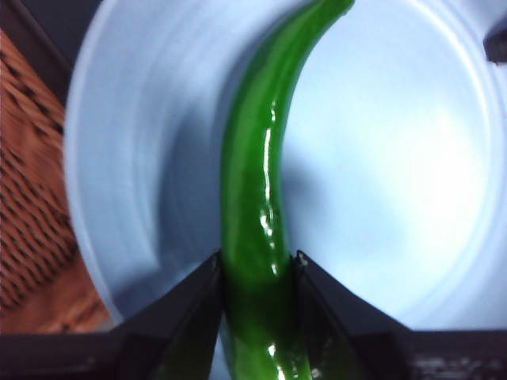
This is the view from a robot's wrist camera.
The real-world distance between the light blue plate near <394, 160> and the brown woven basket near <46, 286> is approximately 0.199 m.
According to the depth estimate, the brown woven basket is 0.198 m from the camera.
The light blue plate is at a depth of 0.187 m.
